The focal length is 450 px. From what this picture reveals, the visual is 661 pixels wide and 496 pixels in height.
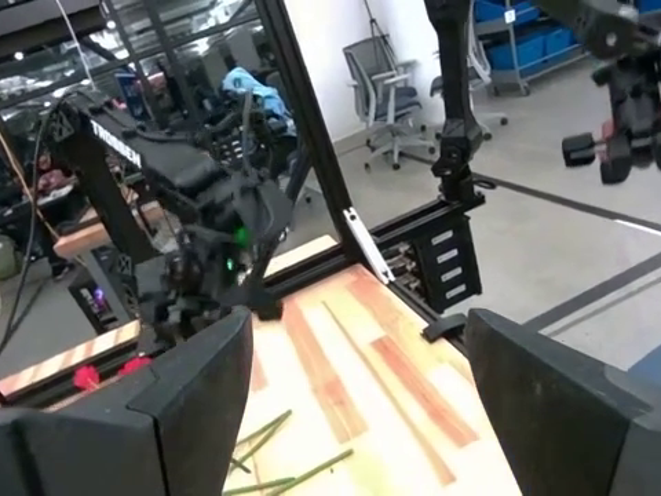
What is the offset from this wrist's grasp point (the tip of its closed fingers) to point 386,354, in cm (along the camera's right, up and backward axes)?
(6.5, -12.0, -47.5)

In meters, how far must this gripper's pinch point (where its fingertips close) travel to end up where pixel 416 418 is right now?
0.413

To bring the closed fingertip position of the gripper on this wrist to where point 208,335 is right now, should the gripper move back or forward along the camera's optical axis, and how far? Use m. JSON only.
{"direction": "back", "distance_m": 0.023}

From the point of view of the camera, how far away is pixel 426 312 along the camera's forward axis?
0.639m

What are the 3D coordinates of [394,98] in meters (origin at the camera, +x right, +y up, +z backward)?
(0.565, 1.325, -3.976)

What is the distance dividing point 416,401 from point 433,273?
0.421 m

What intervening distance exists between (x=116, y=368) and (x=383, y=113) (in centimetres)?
364.9

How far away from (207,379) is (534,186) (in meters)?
3.119

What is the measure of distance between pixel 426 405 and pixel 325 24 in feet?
14.794

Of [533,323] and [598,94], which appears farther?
[598,94]

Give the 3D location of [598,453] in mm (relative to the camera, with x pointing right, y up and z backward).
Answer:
(38, -29, -63)

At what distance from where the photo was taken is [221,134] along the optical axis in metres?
2.469

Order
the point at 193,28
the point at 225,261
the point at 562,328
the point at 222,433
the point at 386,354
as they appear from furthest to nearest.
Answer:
the point at 193,28, the point at 562,328, the point at 386,354, the point at 225,261, the point at 222,433

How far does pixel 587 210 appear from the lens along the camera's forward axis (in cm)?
242.7

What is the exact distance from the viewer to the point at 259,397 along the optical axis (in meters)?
0.591

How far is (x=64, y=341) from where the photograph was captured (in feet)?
9.696

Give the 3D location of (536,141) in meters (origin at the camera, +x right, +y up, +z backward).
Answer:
(1.616, 0.838, -3.525)

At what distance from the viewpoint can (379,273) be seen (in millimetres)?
755

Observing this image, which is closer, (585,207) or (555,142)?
(585,207)

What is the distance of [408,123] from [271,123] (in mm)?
2614

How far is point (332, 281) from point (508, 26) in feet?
14.902

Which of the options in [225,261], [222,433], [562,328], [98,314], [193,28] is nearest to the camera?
[222,433]

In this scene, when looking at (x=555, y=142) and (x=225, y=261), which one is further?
(x=555, y=142)

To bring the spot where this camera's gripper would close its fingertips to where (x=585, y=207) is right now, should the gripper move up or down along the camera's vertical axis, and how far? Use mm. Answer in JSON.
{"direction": "up", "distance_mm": 242}

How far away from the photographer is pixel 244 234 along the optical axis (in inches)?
18.93

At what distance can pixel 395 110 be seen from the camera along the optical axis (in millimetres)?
4030

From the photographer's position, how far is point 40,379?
799mm
